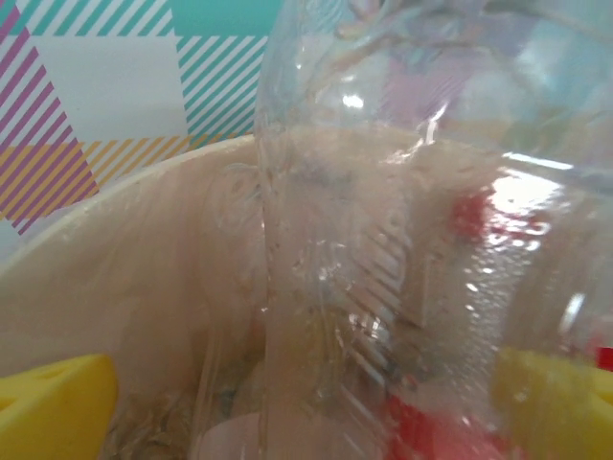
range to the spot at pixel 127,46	25.4 centimetres.
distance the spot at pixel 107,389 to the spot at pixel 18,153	29.5 centimetres.
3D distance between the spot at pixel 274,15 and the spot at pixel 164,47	8.0 centimetres.
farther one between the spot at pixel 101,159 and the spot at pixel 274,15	The spot at pixel 101,159.
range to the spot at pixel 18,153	30.0 centimetres.
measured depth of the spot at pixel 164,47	26.1 centimetres.
